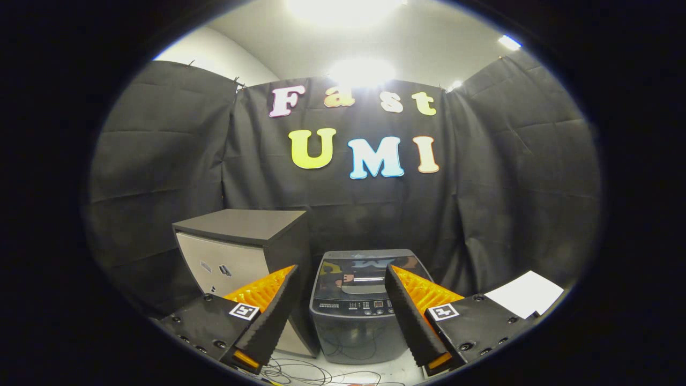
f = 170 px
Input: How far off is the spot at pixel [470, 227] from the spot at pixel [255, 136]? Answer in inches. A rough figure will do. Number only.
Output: 61
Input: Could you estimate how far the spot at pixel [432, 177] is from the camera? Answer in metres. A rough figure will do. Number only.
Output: 1.06
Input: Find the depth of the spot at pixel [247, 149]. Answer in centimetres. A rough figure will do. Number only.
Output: 95
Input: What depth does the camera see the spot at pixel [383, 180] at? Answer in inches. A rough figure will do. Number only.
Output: 42
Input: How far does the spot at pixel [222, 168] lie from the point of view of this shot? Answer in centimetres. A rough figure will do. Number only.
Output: 93
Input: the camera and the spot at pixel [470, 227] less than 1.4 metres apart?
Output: yes
